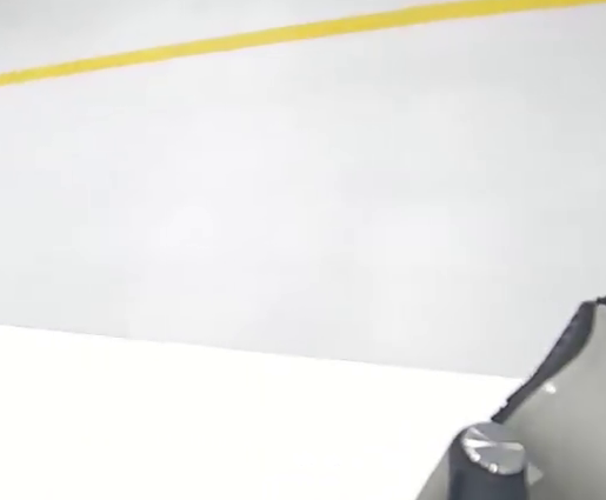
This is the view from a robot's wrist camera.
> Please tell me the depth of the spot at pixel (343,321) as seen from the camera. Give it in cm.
Close to 109.6 cm.
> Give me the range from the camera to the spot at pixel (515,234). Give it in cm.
114.4 cm, roughly.
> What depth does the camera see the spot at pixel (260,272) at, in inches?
Approximately 48.0 in.
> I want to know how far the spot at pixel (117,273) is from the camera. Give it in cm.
About 131.0 cm.
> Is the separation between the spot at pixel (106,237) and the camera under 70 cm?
no
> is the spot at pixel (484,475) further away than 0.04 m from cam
yes
